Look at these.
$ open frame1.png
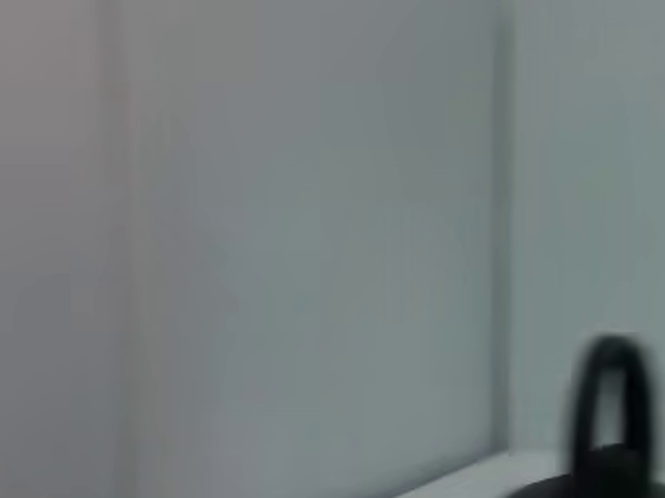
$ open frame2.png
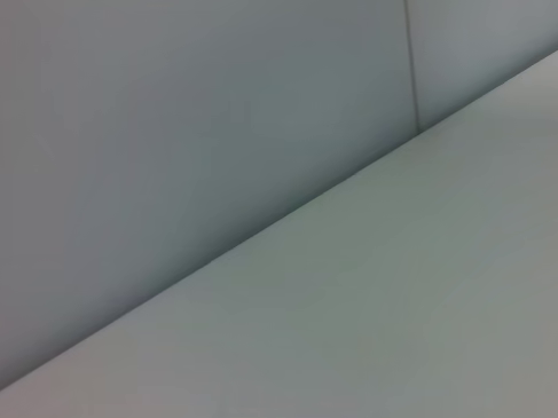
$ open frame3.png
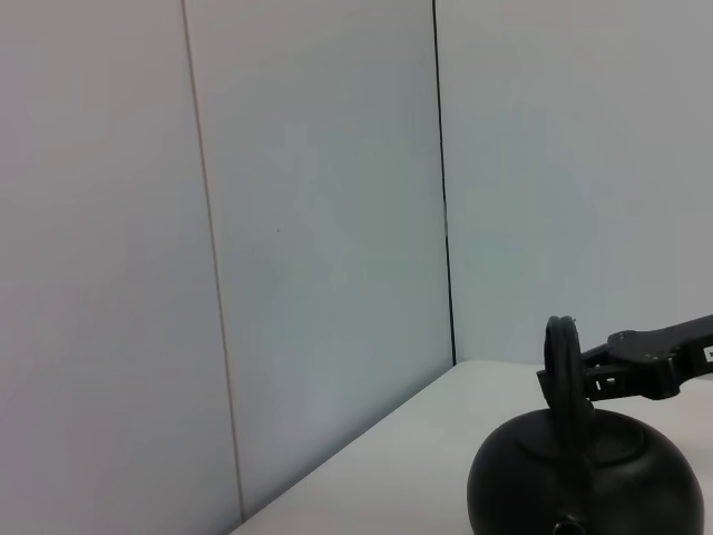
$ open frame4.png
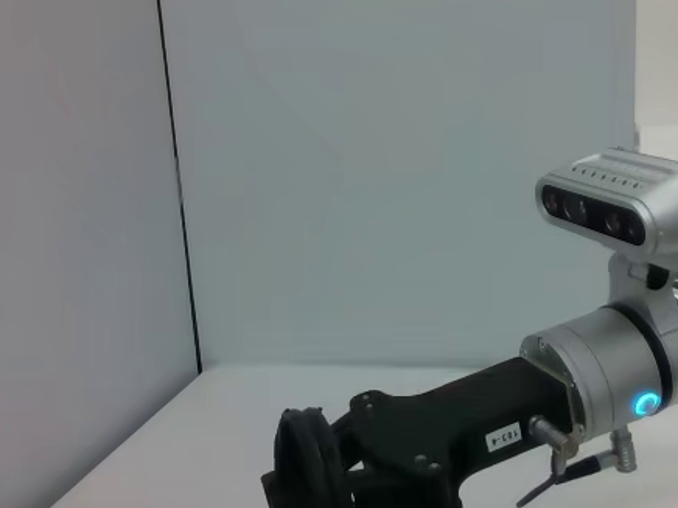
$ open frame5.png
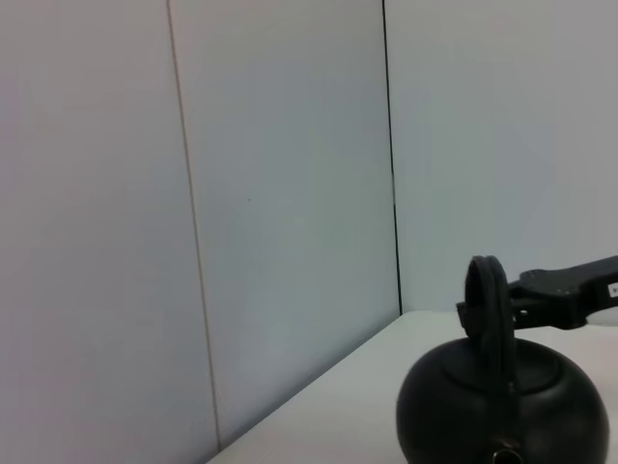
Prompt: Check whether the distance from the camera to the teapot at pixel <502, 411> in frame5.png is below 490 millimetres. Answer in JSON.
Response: {"answer": true}

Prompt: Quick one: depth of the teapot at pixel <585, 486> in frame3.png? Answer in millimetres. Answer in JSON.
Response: {"answer_mm": 362}

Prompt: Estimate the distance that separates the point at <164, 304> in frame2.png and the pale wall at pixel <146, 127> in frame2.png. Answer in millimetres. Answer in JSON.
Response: {"answer_mm": 98}

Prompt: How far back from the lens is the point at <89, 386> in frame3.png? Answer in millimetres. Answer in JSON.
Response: {"answer_mm": 409}

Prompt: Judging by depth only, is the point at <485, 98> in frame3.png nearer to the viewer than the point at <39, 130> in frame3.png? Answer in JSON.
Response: {"answer": false}

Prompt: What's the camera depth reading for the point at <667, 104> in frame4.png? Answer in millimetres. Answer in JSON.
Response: {"answer_mm": 2076}

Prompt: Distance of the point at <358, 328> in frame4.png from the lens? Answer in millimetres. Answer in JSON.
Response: {"answer_mm": 843}

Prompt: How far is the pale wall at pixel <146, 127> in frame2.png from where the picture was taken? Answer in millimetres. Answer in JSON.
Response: {"answer_mm": 386}

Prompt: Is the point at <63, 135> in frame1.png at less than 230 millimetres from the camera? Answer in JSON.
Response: {"answer": false}

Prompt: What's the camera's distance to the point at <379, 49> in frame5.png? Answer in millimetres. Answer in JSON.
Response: {"answer_mm": 755}

